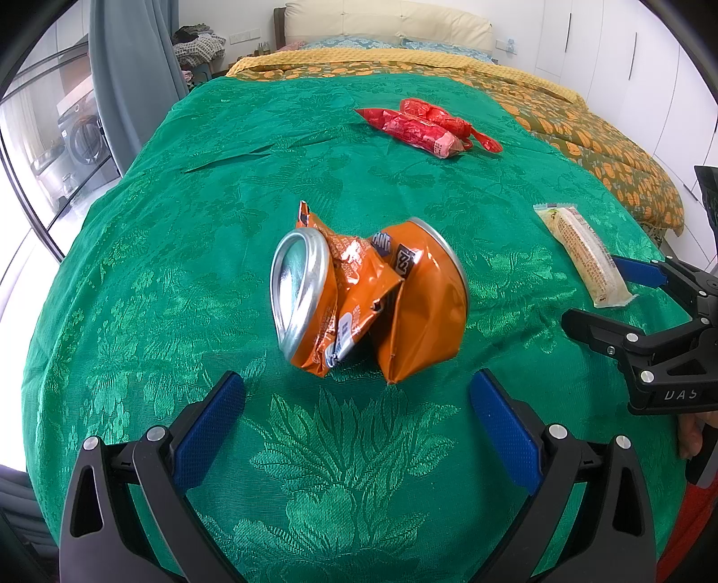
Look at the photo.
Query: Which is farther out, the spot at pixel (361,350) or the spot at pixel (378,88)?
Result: The spot at pixel (378,88)
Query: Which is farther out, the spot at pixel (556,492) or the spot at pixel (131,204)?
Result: The spot at pixel (131,204)
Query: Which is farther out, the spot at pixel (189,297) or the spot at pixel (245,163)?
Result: The spot at pixel (245,163)
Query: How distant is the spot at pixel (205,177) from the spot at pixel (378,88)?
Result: 371 mm
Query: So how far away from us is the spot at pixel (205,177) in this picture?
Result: 216 mm
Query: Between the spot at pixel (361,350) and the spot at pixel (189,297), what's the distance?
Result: 102 mm
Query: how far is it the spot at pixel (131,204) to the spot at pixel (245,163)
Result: 134 mm
